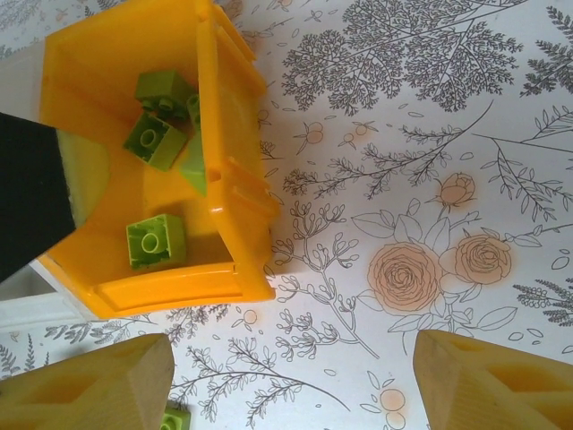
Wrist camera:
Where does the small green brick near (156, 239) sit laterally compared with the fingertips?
8.9 centimeters to the left
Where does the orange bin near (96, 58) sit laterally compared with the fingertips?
12.6 centimeters to the left
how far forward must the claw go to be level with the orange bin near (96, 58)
18.0 centimeters
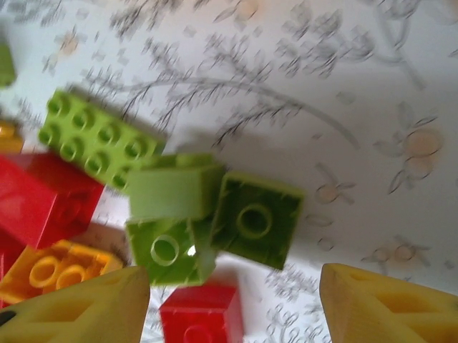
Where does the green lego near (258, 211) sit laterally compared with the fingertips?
1.0 centimeters to the right
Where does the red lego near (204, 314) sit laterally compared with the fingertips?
1.2 centimeters to the left
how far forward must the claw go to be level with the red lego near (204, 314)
1.1 centimeters
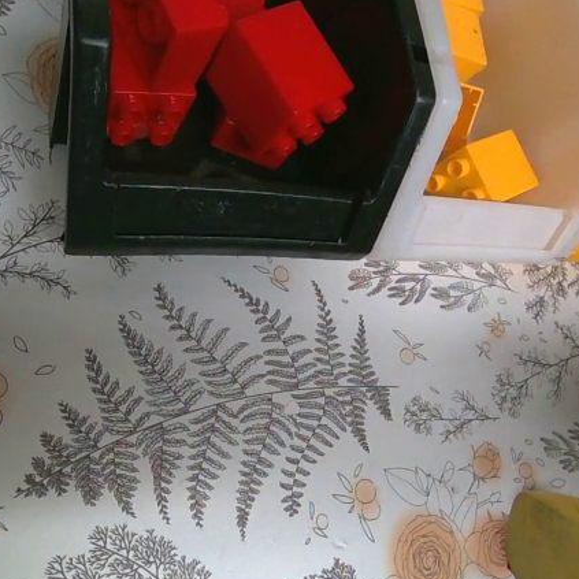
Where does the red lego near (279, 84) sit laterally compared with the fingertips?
1.4 centimeters to the right
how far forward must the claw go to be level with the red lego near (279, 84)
13.1 centimeters
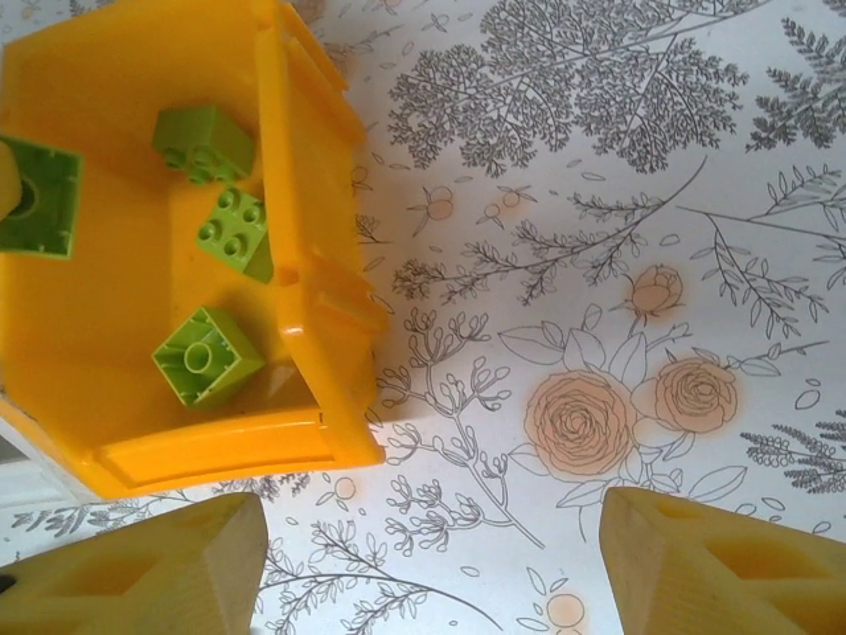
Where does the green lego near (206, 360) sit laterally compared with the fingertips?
9.4 centimeters to the left
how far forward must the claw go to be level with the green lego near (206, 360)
12.1 centimeters
